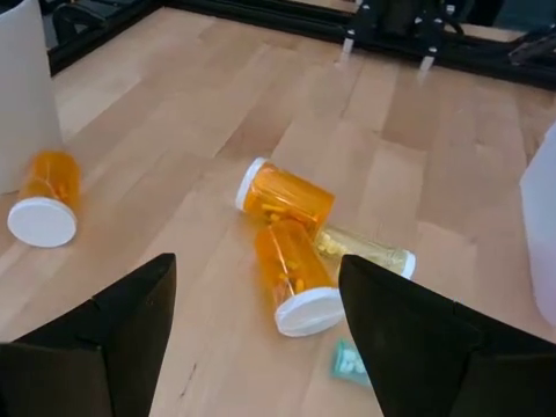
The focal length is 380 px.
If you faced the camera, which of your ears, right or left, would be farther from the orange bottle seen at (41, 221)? Left
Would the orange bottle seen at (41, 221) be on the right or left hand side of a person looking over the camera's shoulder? Left
